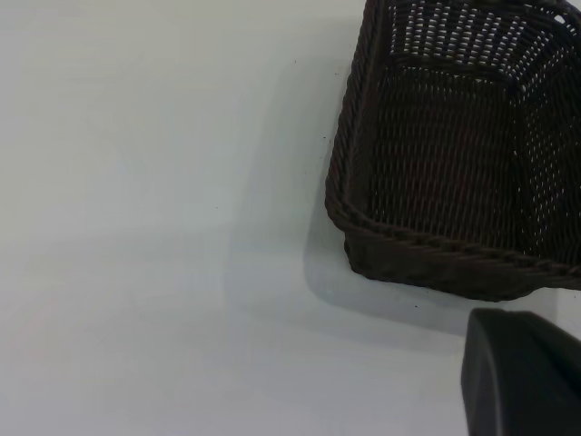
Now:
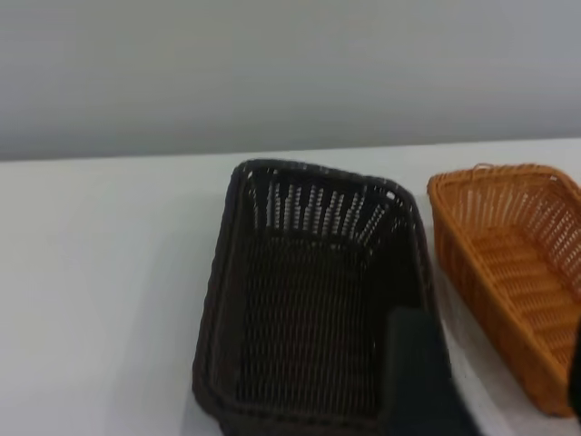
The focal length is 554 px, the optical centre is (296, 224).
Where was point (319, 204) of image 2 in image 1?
[469, 28]
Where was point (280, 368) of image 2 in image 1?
[411, 203]
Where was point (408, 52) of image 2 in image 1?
out of view
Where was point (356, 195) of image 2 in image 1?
[516, 18]
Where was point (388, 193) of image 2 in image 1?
[556, 17]
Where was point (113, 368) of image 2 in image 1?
[240, 188]
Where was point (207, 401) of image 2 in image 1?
[342, 215]
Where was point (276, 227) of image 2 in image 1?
[414, 54]
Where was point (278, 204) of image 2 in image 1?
[420, 26]
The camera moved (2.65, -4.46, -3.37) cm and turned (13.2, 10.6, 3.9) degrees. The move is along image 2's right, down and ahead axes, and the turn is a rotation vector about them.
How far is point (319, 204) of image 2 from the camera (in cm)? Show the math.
In image 1: (469, 28)
Lens distortion: small
With the camera's turn undone = (469, 28) rotated by (-13.2, -10.6, -3.9) degrees = (347, 161)
Parallax in y = 161 - 204 = -43 px
Pixels from centre = 161 - 224 = -63 px
Depth = (focal length * move down - pixels from centre * move ahead) / parallax = (554 * (-4.46) - (-63) * (-3.37)) / (-43) = (-2470.84 - 212.31) / (-43) = -2683.15 / (-43) = 62.4 cm
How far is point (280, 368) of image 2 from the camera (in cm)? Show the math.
In image 1: (411, 203)
Lens distortion: small
With the camera's turn undone = (411, 203) rotated by (-13.2, -10.6, -3.9) degrees = (310, 327)
Parallax in y = 327 - 368 = -41 px
Pixels from centre = 327 - 224 = 103 px
Depth = (focal length * move down - pixels from centre * move ahead) / parallax = (554 * (-4.46) - 103 * (-3.37)) / (-41) = (-2470.84 - (-347.11)) / (-41) = -2123.73 / (-41) = 51.8 cm
